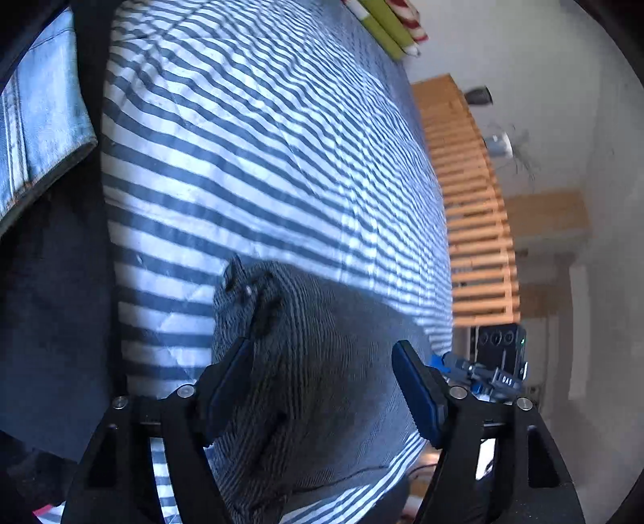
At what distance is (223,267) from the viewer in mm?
142

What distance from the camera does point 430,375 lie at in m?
0.083

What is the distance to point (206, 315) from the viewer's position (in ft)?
0.425

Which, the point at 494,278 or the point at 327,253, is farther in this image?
the point at 494,278

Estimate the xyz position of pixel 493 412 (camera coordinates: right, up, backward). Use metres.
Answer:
(0.059, -0.048, -0.060)

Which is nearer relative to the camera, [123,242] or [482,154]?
[123,242]

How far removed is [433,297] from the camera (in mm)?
528

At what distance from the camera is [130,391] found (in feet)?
0.285

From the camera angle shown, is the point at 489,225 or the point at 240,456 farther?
the point at 489,225

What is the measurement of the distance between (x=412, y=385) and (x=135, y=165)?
6.78 inches

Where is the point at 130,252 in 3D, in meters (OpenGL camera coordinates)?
(-0.096, 0.011, -0.098)

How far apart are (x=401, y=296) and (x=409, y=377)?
28.8cm

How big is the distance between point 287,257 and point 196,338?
3.57 inches

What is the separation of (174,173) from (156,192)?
1.7 cm

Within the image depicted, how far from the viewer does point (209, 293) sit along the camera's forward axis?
0.133 metres

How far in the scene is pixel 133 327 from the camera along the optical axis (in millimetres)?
95

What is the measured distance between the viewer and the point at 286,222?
187 mm
